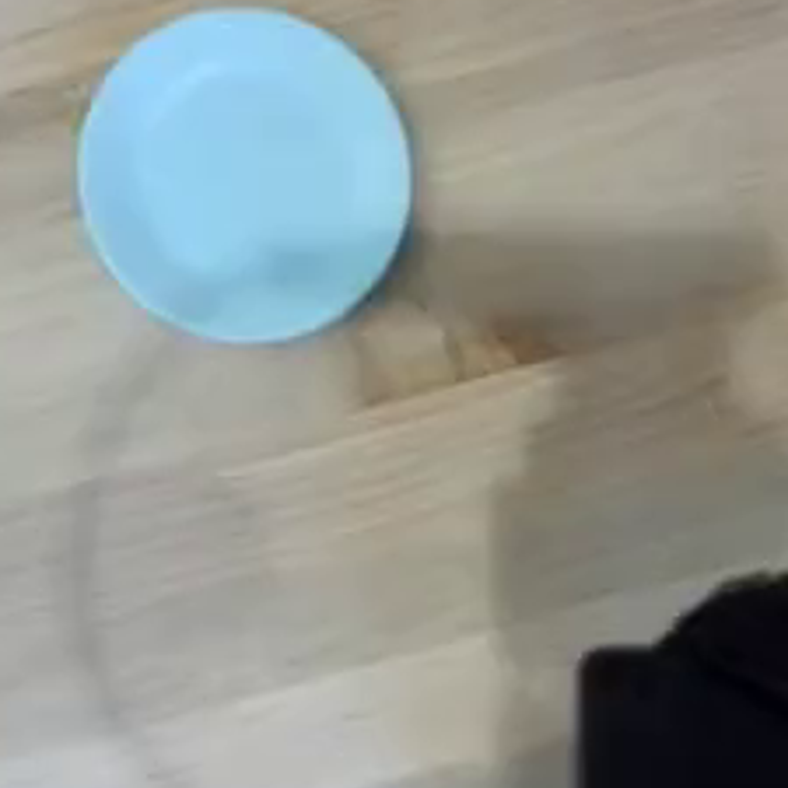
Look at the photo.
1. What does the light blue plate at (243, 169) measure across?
11.6 centimeters
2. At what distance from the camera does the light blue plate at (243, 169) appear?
44.9 centimeters
